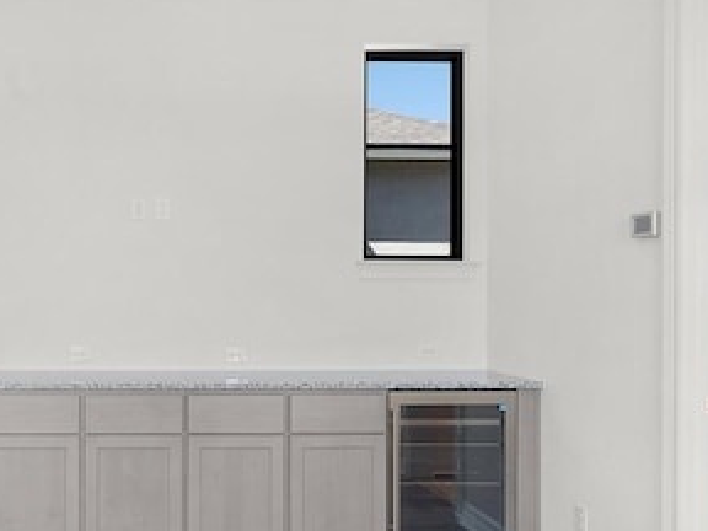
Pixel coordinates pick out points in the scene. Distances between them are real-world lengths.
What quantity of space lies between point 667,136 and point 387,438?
169 cm

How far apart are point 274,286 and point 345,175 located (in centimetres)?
68

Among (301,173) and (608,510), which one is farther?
(301,173)

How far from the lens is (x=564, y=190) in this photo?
3.81 metres

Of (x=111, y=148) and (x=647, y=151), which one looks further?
(x=111, y=148)

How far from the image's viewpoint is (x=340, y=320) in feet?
14.5

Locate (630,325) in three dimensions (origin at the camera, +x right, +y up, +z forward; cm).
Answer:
(97, -22, 331)

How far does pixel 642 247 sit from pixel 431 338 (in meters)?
1.49

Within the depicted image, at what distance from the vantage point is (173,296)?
419 centimetres

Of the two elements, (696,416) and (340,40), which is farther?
(340,40)

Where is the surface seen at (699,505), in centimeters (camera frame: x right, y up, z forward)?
(109, -78, 299)

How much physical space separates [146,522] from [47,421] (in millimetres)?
625

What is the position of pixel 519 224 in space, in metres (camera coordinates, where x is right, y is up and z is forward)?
(0.75, 0.19, 4.22)

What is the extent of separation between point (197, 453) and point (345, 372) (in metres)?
0.96

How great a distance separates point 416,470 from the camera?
154 inches

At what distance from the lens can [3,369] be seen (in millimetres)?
3965

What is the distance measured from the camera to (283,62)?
4366 mm

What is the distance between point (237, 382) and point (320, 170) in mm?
1249

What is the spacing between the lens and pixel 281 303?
4330 millimetres

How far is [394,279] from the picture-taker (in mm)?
4481

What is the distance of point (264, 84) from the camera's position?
4342 mm
